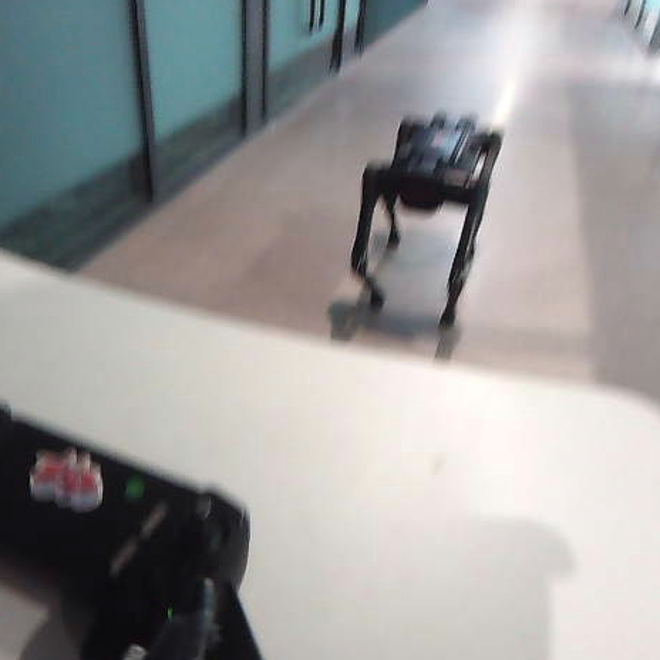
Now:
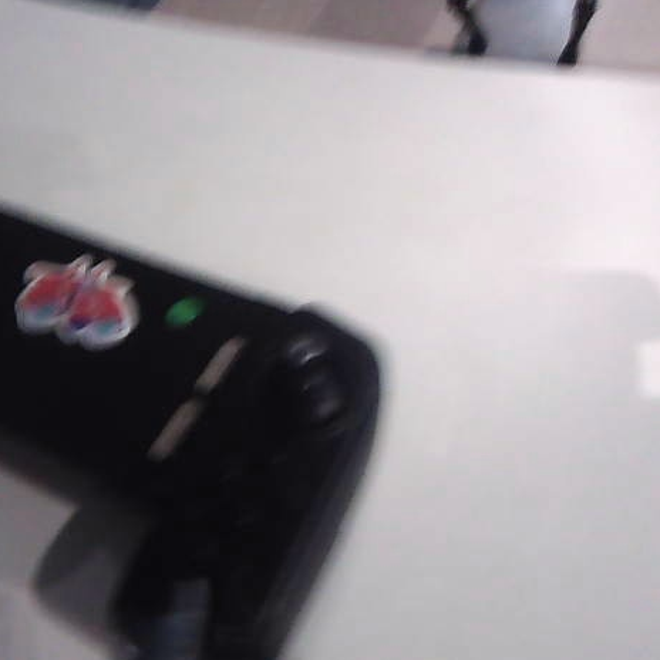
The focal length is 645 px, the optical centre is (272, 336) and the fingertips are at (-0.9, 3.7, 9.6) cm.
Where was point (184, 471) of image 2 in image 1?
[128, 579]
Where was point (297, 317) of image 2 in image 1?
[203, 495]
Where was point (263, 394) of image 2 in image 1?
[178, 535]
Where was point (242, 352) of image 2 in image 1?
[167, 512]
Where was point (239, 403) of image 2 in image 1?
[164, 540]
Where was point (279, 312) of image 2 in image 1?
[193, 493]
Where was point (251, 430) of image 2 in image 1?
[169, 555]
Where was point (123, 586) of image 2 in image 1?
[80, 656]
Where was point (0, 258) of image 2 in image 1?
[20, 450]
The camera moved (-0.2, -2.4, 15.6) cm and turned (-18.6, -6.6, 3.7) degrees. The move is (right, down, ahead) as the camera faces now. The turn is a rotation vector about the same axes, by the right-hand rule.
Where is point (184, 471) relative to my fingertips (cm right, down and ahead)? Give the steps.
Same point in image 1: (128, 579)
Lens distortion: small
Corrected for the turn = (128, 579) rotated by (18.6, 6.6, -3.7) degrees = (220, 362)
Shift in y = 362 − 471 = -109 px
Pixels from centre = 362 − 336 = 26 px
Depth = (focal length × move down − pixels from centre × move ahead) / shift = (645 × (-2.4) − 26 × 15.6) / (-109) = (-1548 − 405.6) / (-109) = -1953.6 / (-109) = 17.9 cm
Right of the camera = (x − centre x) × depth / focal length = (184 − 272) × 17.9 / 645 = -2.4 cm
Down from the camera = (y − centre y) × depth / focal length = (471 − 336) × 17.9 / 645 = 3.7 cm
From the fingertips = (right, down, depth) − fingertips = (-2.4, 3.7, 17.9) − (-0.9, 3.7, 9.6) = (-1.5, 0.0, 8.3) cm
Between the fingers? no
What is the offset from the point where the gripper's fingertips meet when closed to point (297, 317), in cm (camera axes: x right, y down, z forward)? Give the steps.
Same point in image 1: (203, 495)
Lens distortion: small, but the point shifts too little to triangulate reliably
Depth by eye ≈ 20.5 cm
Right of the camera = (x − centre x) × depth / focal length = (297 − 272) × 20.5 / 645 = 0.8 cm
Down from the camera = (y − centre y) × depth / focal length = (317 − 336) × 20.5 / 645 = -0.6 cm
From the fingertips = (right, down, depth) − fingertips = (0.8, -0.6, 20.5) − (-0.9, 3.7, 9.6) = (1.7, -4.3, 10.9) cm
Between the fingers? no
